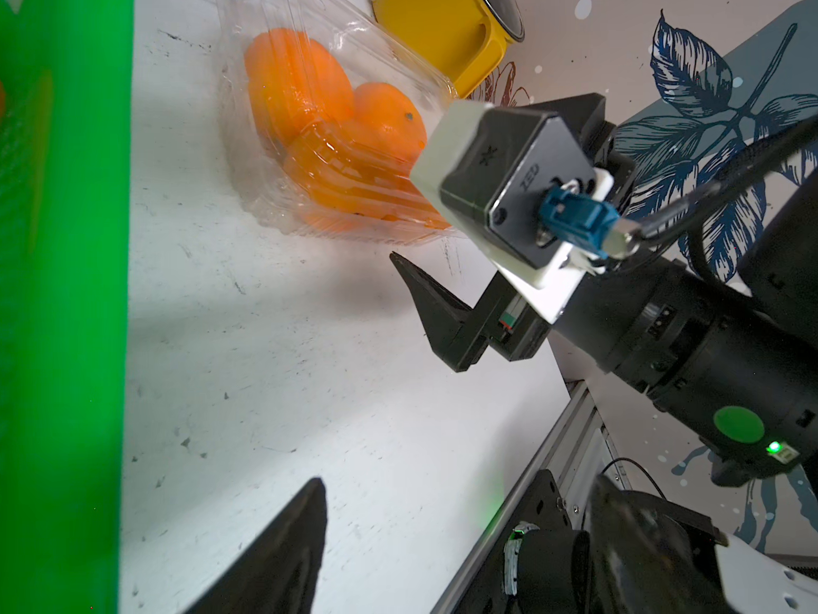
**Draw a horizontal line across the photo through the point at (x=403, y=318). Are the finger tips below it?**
Yes.

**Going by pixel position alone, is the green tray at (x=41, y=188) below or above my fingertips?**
The green tray at (x=41, y=188) appears above the fingertips in the image.

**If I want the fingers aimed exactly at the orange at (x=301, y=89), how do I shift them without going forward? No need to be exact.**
To center the orange at (x=301, y=89) on the tool axis, the gripper moves 0.10m left and 0.09m up.

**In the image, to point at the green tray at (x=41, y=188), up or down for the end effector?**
Seen from the hand camera, aiming at the green tray at (x=41, y=188) calls for a shift up.

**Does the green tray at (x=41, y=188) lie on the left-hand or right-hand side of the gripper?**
Relative to the end effector, the green tray at (x=41, y=188) falls on the left.

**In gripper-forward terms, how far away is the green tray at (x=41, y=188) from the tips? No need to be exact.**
The fingertips would draw even with the green tray at (x=41, y=188) after a forward move of 0.03m.

